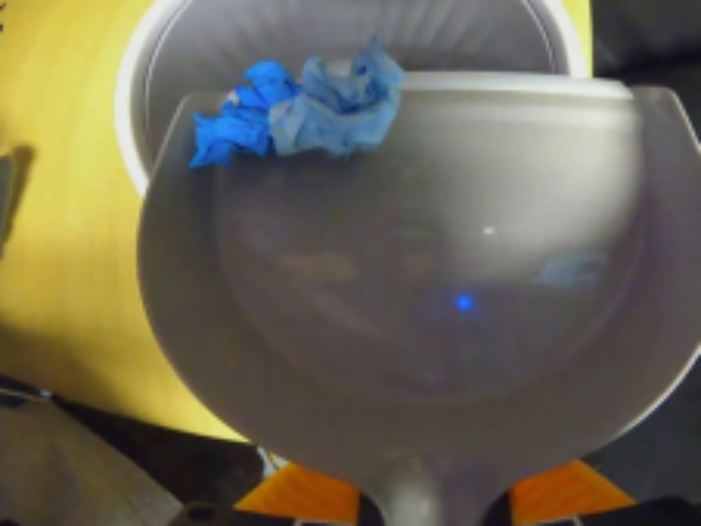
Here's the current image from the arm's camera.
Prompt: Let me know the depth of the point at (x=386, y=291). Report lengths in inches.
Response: 6.3 inches

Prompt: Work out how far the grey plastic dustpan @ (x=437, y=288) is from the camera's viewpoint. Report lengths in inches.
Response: 6.1 inches

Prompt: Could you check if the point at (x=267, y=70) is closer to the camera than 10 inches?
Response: yes

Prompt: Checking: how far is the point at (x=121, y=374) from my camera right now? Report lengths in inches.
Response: 16.4 inches

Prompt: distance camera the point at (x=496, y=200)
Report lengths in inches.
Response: 5.9 inches

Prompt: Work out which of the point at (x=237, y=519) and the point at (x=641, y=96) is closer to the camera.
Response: the point at (x=237, y=519)

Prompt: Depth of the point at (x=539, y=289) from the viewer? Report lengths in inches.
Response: 5.7 inches

